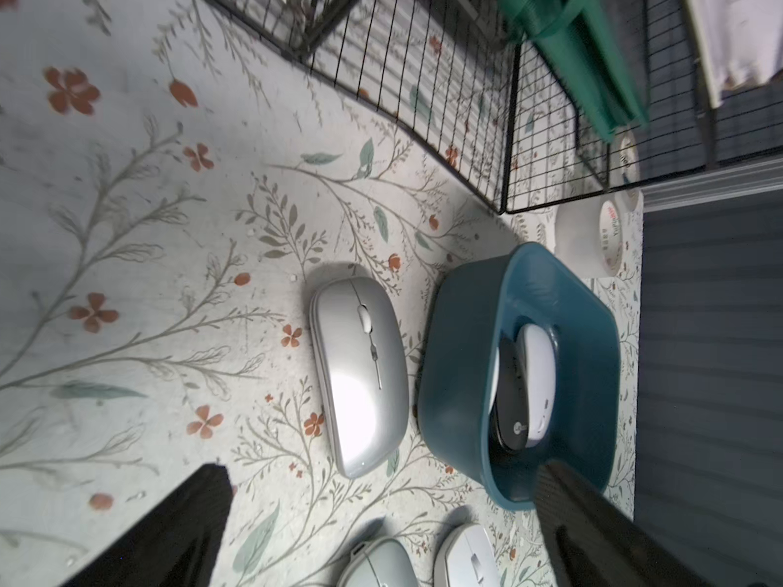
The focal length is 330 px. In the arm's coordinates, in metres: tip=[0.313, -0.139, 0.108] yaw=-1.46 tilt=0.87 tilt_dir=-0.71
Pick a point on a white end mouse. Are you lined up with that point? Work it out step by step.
White end mouse: at (465, 563)
Going straight down, the gripper lands at: (255, 411)
Error right in the picture ≈ 0.151 m
Error up in the picture ≈ -0.124 m
Picture right, in the arm's axes = (cos(yaw), sin(yaw)) = (cos(-1.46), sin(-1.46)) = (0.111, -0.994)
Picture up, in the arm's axes = (-sin(yaw), cos(yaw)) = (0.994, 0.111)
Move = error right · picture right + error up · picture up = 0.151 · (0.111, -0.994) + (-0.124) · (0.994, 0.111) = (-0.106, -0.164) m
Target = tip + move = (0.313, -0.139) + (-0.106, -0.164) = (0.207, -0.303) m
Length of the move = √((-0.106)² + (-0.164)²) = 0.195 m
Lined up (within 0.02 m)? 0.195 ≥ 0.02, so no
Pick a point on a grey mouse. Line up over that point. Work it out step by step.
Grey mouse: at (354, 325)
Going straight down, the gripper lands at: (255, 411)
Error right in the picture ≈ 0.046 m
Error up in the picture ≈ 0.040 m
Picture right, in the arm's axes = (cos(yaw), sin(yaw)) = (cos(-1.46), sin(-1.46)) = (0.111, -0.994)
Picture up, in the arm's axes = (-sin(yaw), cos(yaw)) = (0.994, 0.111)
Move = error right · picture right + error up · picture up = 0.046 · (0.111, -0.994) + 0.040 · (0.994, 0.111) = (0.045, -0.041) m
Target = tip + move = (0.313, -0.139) + (0.045, -0.041) = (0.358, -0.180) m
Length of the move = √(0.045² + (-0.041)²) = 0.061 m
Lined up to begin with (within 0.02 m)? 0.061 ≥ 0.02, so no
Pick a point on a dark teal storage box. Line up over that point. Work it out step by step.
Dark teal storage box: at (518, 288)
Going straight down, the gripper lands at: (255, 411)
Error right in the picture ≈ 0.229 m
Error up in the picture ≈ 0.069 m
Picture right, in the arm's axes = (cos(yaw), sin(yaw)) = (cos(-1.46), sin(-1.46)) = (0.111, -0.994)
Picture up, in the arm's axes = (-sin(yaw), cos(yaw)) = (0.994, 0.111)
Move = error right · picture right + error up · picture up = 0.229 · (0.111, -0.994) + 0.069 · (0.994, 0.111) = (0.094, -0.220) m
Target = tip + move = (0.313, -0.139) + (0.094, -0.220) = (0.407, -0.359) m
Length of the move = √(0.094² + (-0.220)²) = 0.239 m
Lined up to begin with (within 0.02 m)? 0.239 ≥ 0.02, so no
